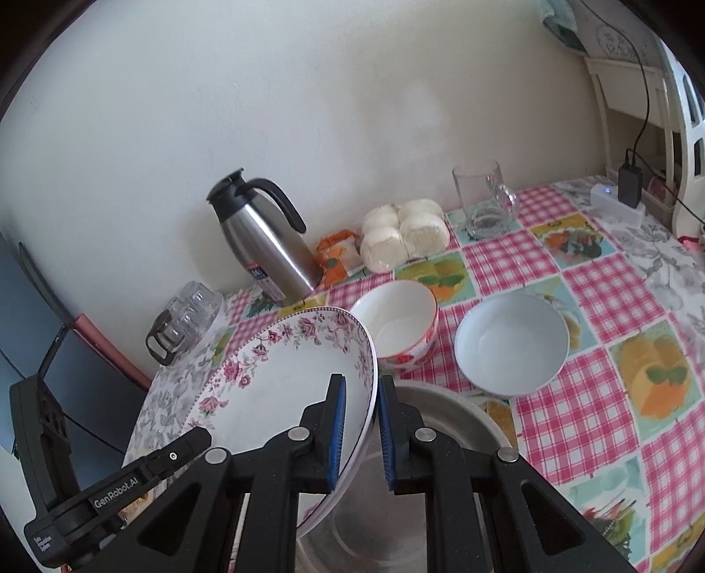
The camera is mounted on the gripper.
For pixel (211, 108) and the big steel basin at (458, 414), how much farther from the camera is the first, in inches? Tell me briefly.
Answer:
Estimated 7.9 inches.
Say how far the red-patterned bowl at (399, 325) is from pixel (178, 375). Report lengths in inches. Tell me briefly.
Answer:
It's about 23.3 inches.
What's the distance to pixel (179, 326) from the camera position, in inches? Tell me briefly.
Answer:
About 23.1 inches.
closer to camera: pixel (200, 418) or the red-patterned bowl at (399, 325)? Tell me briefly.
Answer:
Pixel (200, 418) is the nearer one.
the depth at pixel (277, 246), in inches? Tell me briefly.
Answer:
Looks like 18.5 inches.
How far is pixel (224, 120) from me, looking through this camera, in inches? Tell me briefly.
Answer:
16.7 inches.
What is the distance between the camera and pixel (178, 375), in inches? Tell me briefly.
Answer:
Approximately 23.0 inches.
